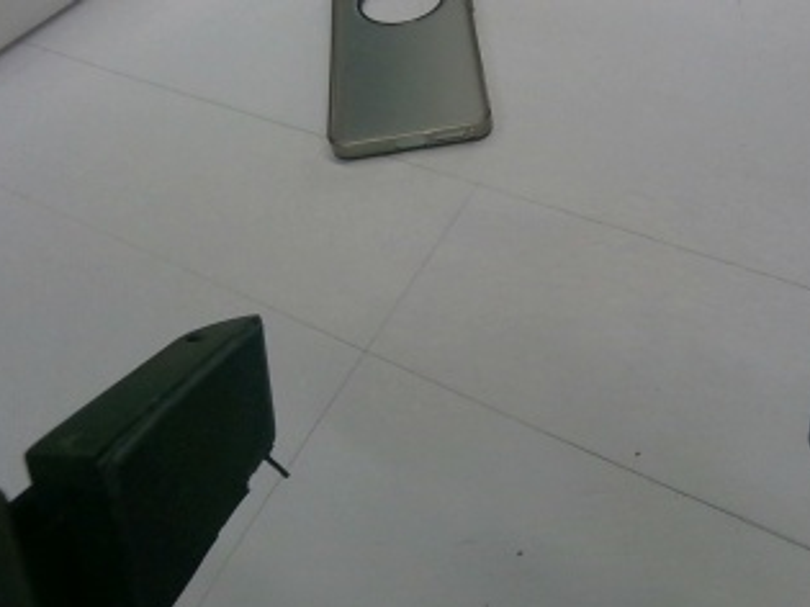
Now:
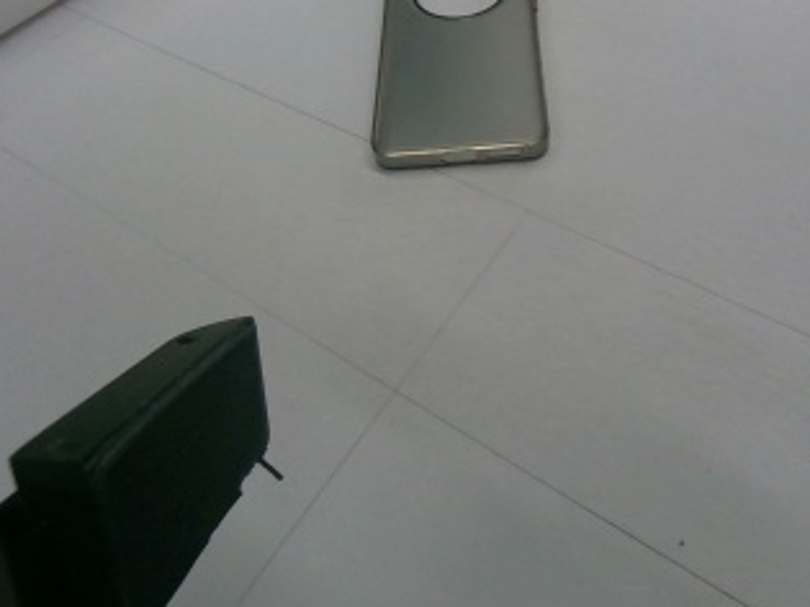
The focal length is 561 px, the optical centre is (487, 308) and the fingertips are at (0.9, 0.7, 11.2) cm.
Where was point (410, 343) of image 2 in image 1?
[376, 308]
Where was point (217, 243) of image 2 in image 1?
[188, 239]
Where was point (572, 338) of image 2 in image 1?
[525, 288]
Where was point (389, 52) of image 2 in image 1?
[340, 58]
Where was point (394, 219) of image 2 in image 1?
[354, 202]
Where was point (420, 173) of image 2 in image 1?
[375, 160]
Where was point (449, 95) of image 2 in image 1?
[397, 89]
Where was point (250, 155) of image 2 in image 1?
[214, 159]
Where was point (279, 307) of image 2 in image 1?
[250, 289]
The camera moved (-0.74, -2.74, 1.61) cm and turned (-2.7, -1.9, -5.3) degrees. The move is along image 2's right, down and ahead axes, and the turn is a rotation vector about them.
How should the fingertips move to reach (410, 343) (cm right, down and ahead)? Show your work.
Match in image 1: (376, 308)
Lens distortion: small
With the camera's turn undone = (376, 308) rotated by (2.7, 1.9, 5.3) degrees = (397, 272)
Parallax in y = 272 - 343 = -71 px
Pixels from centre = 272 - 308 = -36 px
Depth = (focal length · move down - pixels from centre · move ahead) / parallax = (561 · (-2.74) - (-36) · 1.61) / (-71) = (-1537.14 - (-57.96)) / (-71) = -1479.18 / (-71) = 20.8 cm
Right of the camera = (x - centre x) · depth / focal length = (410 - 487) · 20.8 / 561 = -2.9 cm
Down from the camera = (y - centre y) · depth / focal length = (343 - 308) · 20.8 / 561 = 1.3 cm
Offset = (right, down, depth) - fingertips = (-2.9, 1.3, 20.8) - (0.9, 0.7, 11.2) = (-3.8, 0.6, 9.6) cm
Would closing now pinch that exact spot? no
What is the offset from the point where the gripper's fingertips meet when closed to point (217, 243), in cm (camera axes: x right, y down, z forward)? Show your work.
Match in image 1: (188, 239)
Lens distortion: small
With the camera's turn undone = (188, 239) rotated by (2.7, 1.9, 5.3) degrees = (218, 187)
Parallax in y = 187 - 243 = -56 px
Pixels from centre = 187 - 308 = -121 px
Depth = (focal length · move down - pixels from centre · move ahead) / parallax = (561 · (-2.74) - (-121) · 1.61) / (-56) = (-1537.14 - (-194.81)) / (-56) = -1342.33 / (-56) = 24.0 cm
Right of the camera = (x - centre x) · depth / focal length = (217 - 487) · 24.0 / 561 = -11.6 cm
Down from the camera = (y - centre y) · depth / focal length = (243 - 308) · 24.0 / 561 = -2.8 cm
Offset = (right, down, depth) - fingertips = (-11.6, -2.8, 24.0) - (0.9, 0.7, 11.2) = (-12.5, -3.5, 12.8) cm
Would closing now pinch that exact spot? no
